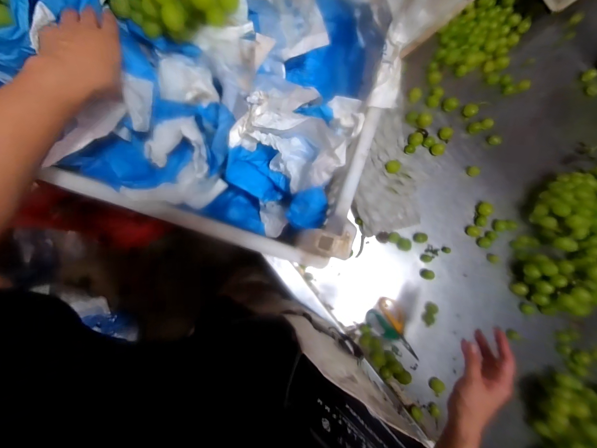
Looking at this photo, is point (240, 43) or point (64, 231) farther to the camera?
point (64, 231)

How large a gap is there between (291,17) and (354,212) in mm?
355

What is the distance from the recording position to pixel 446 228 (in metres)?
0.613

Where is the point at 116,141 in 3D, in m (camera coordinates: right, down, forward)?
(-0.272, -0.124, 0.422)

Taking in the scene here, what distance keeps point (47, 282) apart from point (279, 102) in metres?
1.439

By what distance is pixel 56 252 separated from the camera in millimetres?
1263

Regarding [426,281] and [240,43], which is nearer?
[240,43]

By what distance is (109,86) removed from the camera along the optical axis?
32.7 cm

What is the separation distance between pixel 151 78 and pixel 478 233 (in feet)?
2.228

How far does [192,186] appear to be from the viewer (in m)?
0.375

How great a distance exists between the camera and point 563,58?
2.059ft

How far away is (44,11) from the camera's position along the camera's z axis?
0.337 metres

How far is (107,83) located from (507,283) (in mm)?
786

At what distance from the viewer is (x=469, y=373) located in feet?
1.287

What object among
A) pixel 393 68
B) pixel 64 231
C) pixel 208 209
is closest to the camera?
pixel 393 68

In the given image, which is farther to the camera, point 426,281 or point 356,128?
point 426,281

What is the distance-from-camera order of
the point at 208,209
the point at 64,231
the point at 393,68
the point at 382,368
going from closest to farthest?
1. the point at 393,68
2. the point at 208,209
3. the point at 382,368
4. the point at 64,231

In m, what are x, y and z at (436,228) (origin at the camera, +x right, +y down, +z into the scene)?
(0.297, 0.010, 0.606)

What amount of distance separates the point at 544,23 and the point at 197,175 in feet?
2.603

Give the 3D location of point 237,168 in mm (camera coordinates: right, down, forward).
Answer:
(-78, -71, 362)

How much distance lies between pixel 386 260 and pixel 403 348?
18.3cm

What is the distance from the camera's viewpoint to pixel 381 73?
361 mm

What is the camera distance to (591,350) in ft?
1.905
